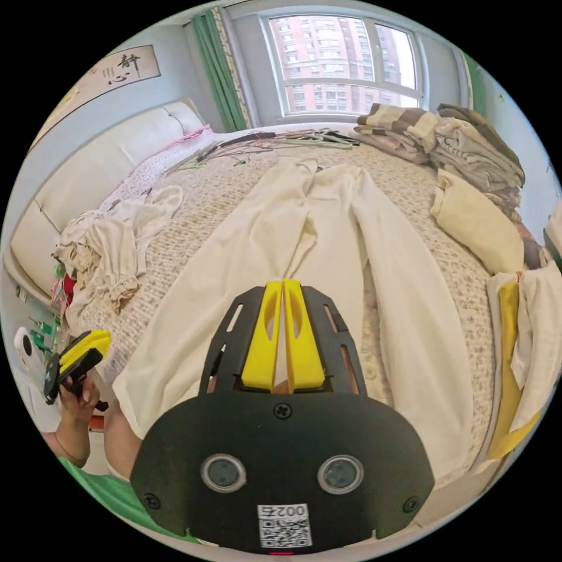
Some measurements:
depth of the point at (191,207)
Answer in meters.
0.428
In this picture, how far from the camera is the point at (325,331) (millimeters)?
79
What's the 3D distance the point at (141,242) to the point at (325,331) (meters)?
0.496
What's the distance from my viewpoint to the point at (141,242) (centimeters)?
33.4
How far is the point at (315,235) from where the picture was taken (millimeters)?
266
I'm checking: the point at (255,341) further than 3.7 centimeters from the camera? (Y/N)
Y
